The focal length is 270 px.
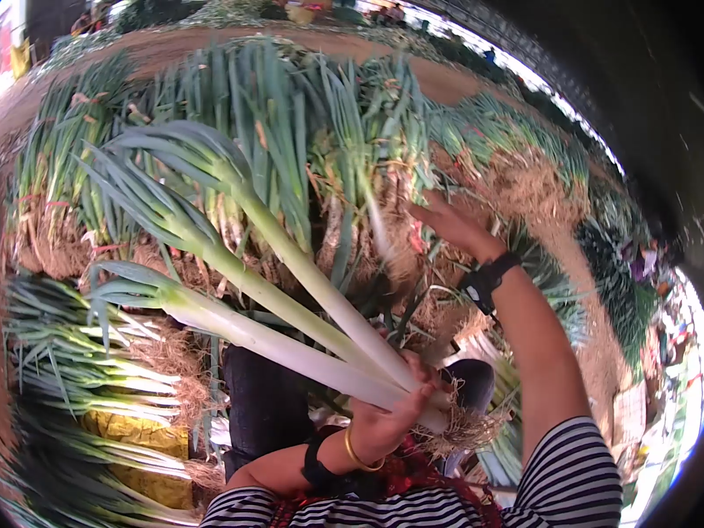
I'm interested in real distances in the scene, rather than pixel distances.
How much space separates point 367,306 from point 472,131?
180.7cm

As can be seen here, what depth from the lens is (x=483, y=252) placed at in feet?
1.109

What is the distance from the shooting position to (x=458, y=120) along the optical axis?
1994 millimetres

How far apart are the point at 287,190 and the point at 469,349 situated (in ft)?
2.472

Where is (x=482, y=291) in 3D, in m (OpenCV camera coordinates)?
(0.188, 0.039, 0.354)

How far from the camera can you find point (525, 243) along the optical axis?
156.6 cm

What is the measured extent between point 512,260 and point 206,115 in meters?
0.900

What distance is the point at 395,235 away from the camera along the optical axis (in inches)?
31.88

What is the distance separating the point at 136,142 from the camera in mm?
329

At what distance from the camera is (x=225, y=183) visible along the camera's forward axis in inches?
10.87

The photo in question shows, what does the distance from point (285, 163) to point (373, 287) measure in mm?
457

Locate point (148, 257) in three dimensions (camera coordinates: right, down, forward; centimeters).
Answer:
(-57.8, -1.5, 61.1)

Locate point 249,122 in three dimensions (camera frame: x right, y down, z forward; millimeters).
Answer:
(-287, -406, 657)

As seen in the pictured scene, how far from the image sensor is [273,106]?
0.648 meters

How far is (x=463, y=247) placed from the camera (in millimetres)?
357

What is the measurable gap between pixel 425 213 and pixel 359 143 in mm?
488

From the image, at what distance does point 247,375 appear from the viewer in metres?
0.362
